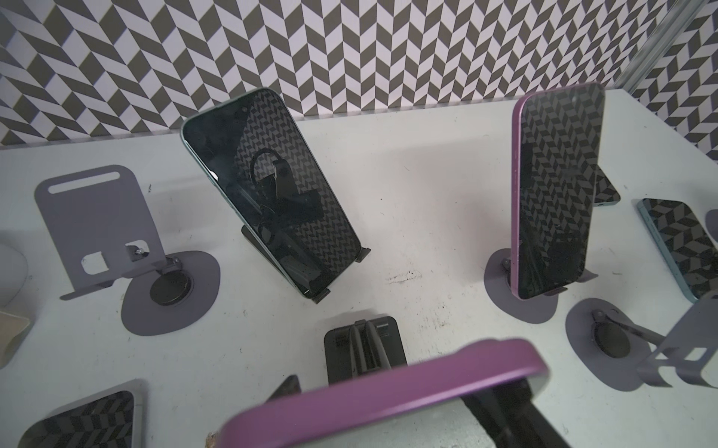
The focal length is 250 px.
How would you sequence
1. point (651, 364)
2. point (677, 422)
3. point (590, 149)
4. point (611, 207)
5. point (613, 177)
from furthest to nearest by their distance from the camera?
1. point (613, 177)
2. point (611, 207)
3. point (677, 422)
4. point (651, 364)
5. point (590, 149)

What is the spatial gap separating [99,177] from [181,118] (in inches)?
10.15

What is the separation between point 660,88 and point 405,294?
70.5 cm

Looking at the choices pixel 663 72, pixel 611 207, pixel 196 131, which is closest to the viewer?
pixel 196 131

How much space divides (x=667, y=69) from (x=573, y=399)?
2.212ft

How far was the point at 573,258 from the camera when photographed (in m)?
0.218

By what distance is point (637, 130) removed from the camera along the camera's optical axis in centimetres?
47.4

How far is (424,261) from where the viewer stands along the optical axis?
0.294m

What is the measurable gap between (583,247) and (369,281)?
0.200 metres

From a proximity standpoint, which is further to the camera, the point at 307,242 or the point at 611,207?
the point at 611,207

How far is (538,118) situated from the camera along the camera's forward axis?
173 millimetres

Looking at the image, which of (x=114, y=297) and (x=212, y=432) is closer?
(x=212, y=432)

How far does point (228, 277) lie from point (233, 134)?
154mm

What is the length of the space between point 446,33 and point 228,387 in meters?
0.514

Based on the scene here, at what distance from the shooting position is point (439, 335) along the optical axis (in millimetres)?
253

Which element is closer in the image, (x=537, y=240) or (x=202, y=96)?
(x=537, y=240)

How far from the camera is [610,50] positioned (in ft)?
1.635

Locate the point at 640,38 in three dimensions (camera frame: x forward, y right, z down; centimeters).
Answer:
(49.4, 49.8, -38.4)

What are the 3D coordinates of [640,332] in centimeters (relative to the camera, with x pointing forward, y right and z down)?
(23.1, 23.5, 7.5)

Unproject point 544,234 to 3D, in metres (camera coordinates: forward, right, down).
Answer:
(0.204, 0.128, -0.008)

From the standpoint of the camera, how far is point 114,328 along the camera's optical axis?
0.760ft

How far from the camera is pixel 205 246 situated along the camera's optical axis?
28.0 centimetres

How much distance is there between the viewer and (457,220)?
33.0 cm
